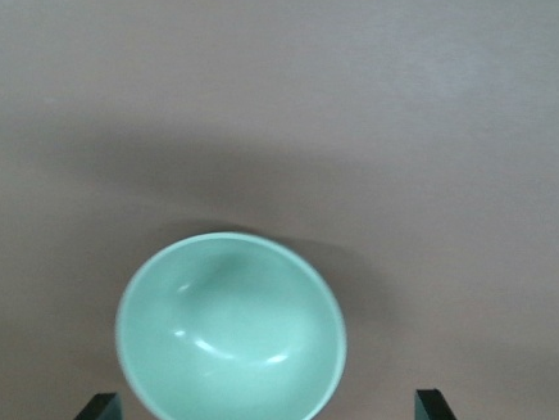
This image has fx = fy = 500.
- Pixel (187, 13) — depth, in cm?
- Around 30.8 centimetres.
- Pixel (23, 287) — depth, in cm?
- Around 35.7 centimetres.
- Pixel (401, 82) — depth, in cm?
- Around 30.1 centimetres.
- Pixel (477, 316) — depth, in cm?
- Around 32.4 centimetres.
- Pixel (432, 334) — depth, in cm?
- Around 33.0 centimetres.
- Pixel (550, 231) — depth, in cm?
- Around 30.8 centimetres.
